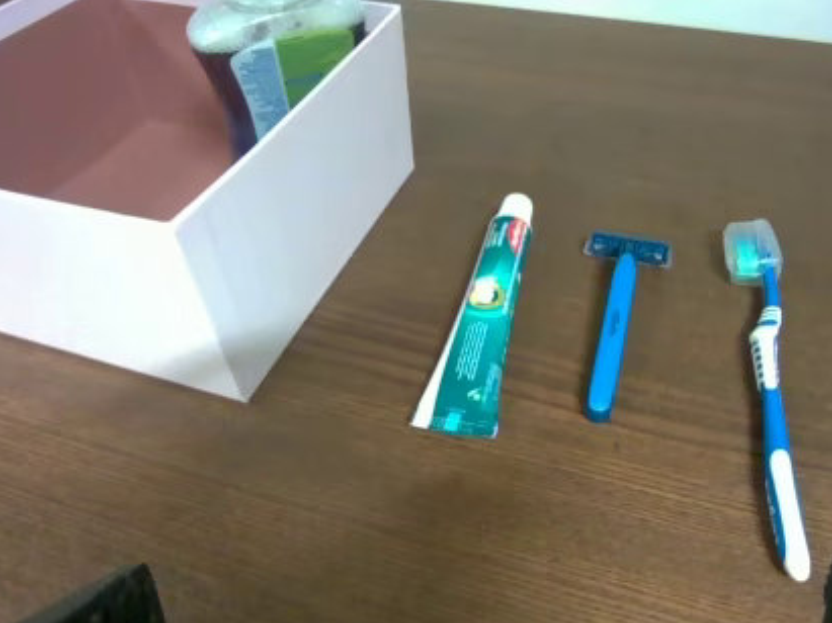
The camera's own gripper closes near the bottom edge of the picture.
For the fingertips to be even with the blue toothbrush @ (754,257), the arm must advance 24.5 cm.
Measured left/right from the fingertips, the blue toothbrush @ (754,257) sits 13.6 cm to the right.
